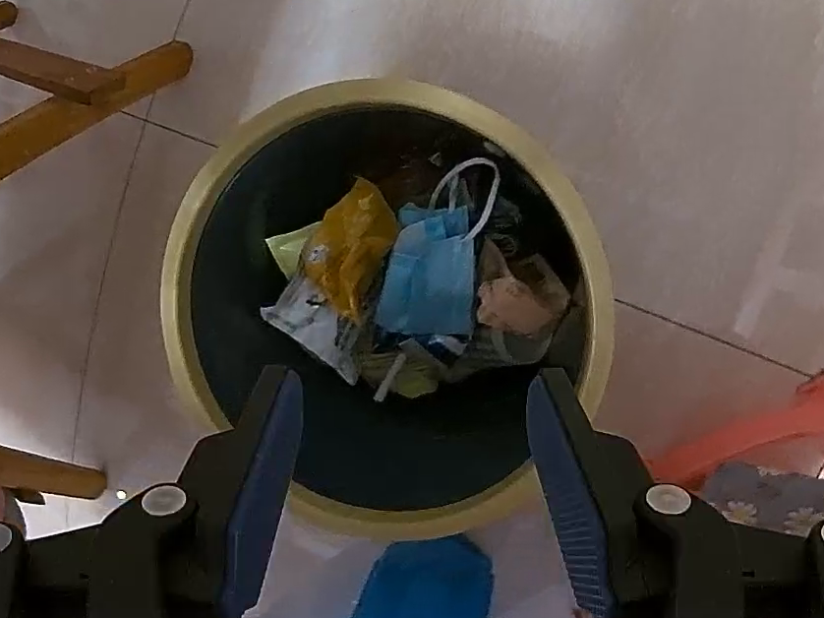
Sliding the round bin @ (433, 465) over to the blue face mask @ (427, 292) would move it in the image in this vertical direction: up.
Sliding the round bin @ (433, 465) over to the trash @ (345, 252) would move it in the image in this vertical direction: up.
